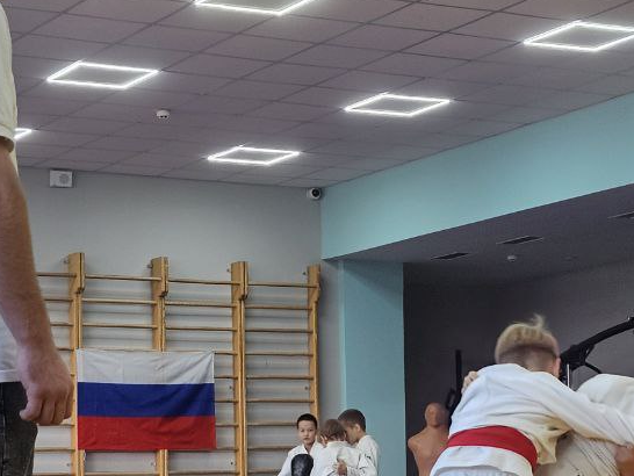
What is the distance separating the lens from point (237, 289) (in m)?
15.0

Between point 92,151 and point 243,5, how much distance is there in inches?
169

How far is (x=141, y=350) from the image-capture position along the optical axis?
1437 centimetres

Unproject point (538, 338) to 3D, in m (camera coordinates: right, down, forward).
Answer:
(0.55, 0.25, 3.92)

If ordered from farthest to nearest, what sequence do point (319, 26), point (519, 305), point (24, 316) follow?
1. point (519, 305)
2. point (319, 26)
3. point (24, 316)

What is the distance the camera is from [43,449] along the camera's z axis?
1385 cm

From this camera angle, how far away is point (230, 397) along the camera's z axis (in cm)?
1480

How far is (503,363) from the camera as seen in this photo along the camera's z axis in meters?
3.88

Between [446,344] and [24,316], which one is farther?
[446,344]

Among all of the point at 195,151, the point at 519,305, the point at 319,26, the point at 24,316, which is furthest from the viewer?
the point at 519,305

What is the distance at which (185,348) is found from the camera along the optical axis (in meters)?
14.7

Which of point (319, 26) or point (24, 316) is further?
point (319, 26)

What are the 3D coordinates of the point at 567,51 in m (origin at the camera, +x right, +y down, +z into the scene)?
(1.71, -1.27, 10.83)

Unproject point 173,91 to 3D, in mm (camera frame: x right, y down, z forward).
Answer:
(-1054, -1077, 11733)

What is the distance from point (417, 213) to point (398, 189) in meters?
0.38

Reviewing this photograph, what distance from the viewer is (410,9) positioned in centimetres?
990

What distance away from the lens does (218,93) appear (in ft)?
38.7

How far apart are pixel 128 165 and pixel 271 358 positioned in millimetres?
2353

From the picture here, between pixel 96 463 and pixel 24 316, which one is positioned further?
pixel 96 463

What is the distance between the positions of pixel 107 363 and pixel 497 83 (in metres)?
4.64

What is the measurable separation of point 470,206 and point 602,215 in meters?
1.15

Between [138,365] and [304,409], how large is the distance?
6.01ft

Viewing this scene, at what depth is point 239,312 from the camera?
48.9ft
